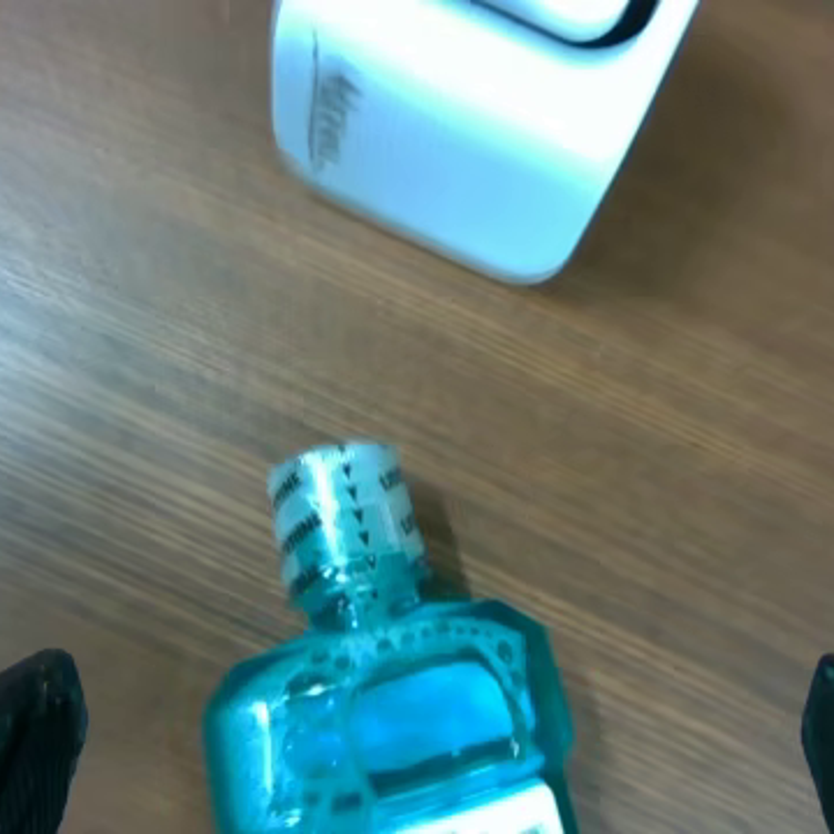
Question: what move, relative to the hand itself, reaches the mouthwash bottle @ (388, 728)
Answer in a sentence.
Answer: The hand-frame displacement from the fingertips to the mouthwash bottle @ (388, 728) is 0.011 m to the left, 0.045 m down and 0.036 m forward.

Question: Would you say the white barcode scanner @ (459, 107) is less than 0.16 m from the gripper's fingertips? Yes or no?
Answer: yes

